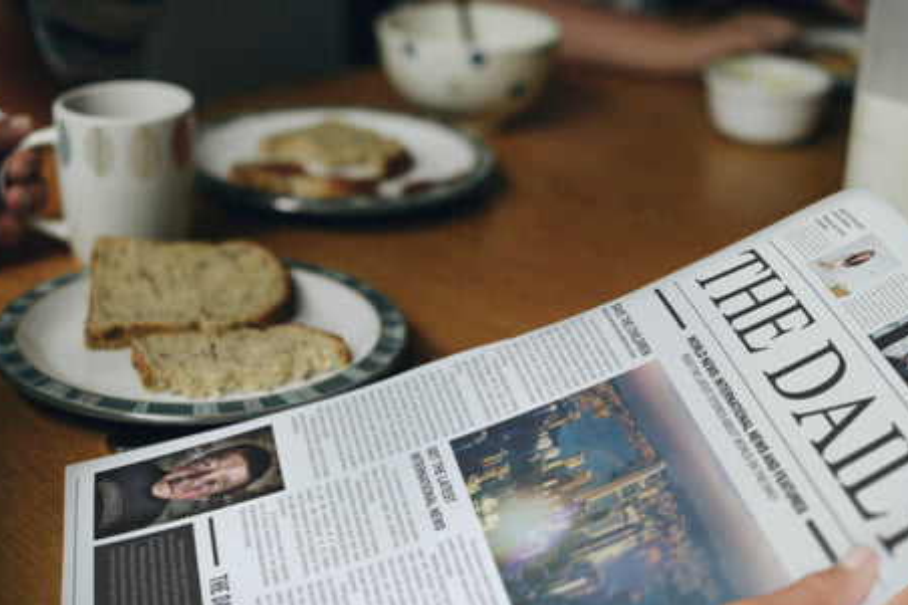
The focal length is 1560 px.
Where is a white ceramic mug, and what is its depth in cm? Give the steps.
Location: (121, 161)
Opposite edges: (83, 262), (151, 81)
Apparent span = sqrt((151 - 83)^2 + (262 - 81)^2) = 193 px
Physical span ≈ 10.8 cm
Depth = focal length * physical span / apparent span = 1560 * 10.8 / 193 = 87.3 cm
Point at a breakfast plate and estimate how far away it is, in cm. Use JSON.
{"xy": [117, 384], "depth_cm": 76.4}
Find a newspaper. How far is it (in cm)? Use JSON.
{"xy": [547, 513], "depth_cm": 66.7}
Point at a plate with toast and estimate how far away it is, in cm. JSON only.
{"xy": [193, 332], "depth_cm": 81.0}
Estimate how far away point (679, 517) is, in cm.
65.0
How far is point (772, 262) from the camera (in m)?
0.733
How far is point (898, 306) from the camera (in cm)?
69.4
